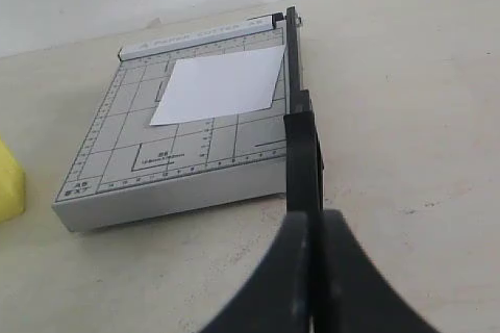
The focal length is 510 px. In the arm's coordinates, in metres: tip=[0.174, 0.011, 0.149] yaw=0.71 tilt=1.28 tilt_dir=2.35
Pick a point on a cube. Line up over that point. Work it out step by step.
Cube: pixel (0, 179)
Where the gripper would land: below the picture
Offset right in the picture: about -0.279 m
Offset up in the picture: about 0.214 m
Picture right, in the arm's axes = (cos(yaw), sin(yaw)) = (cos(0.71), sin(0.71)) = (0.758, 0.652)
Picture up, in the arm's axes = (-sin(yaw), cos(yaw)) = (-0.652, 0.758)
Move = offset right * picture right + offset up * picture up = -0.279 * (0.758, 0.652) + 0.214 * (-0.652, 0.758) = (-0.351, -0.020) m
Goal = tip + move = (0.174, 0.011) + (-0.351, -0.020) = (-0.177, -0.009) m
Length of the move = sqrt((-0.351)^2 + (-0.020)^2) = 0.352 m
Lined up already (within 0.02 m)? 0.352 >= 0.02, so no
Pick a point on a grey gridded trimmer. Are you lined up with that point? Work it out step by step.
Grey gridded trimmer: pixel (173, 164)
Where the gripper would land: below the picture
Offset right in the picture: about -0.132 m
Offset up in the picture: about 0.196 m
Picture right, in the arm's axes = (cos(yaw), sin(yaw)) = (cos(0.71), sin(0.71)) = (0.758, 0.652)
Picture up, in the arm's axes = (-sin(yaw), cos(yaw)) = (-0.652, 0.758)
Move = offset right * picture right + offset up * picture up = -0.132 * (0.758, 0.652) + 0.196 * (-0.652, 0.758) = (-0.228, 0.063) m
Goal = tip + move = (0.174, 0.011) + (-0.228, 0.063) = (-0.054, 0.074) m
Length of the move = sqrt((-0.228)^2 + 0.063^2) = 0.237 m
Lined up (within 0.02 m)? 0.237 >= 0.02, so no
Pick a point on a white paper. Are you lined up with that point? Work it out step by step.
White paper: pixel (222, 83)
Where the gripper would land: below the picture
Offset right in the picture: about -0.111 m
Offset up in the picture: about 0.294 m
Picture right, in the arm's axes = (cos(yaw), sin(yaw)) = (cos(0.71), sin(0.71)) = (0.758, 0.652)
Picture up, in the arm's axes = (-sin(yaw), cos(yaw)) = (-0.652, 0.758)
Move = offset right * picture right + offset up * picture up = -0.111 * (0.758, 0.652) + 0.294 * (-0.652, 0.758) = (-0.276, 0.150) m
Goal = tip + move = (0.174, 0.011) + (-0.276, 0.150) = (-0.102, 0.161) m
Length of the move = sqrt((-0.276)^2 + 0.150^2) = 0.314 m
Lined up (within 0.02 m)? 0.314 >= 0.02, so no
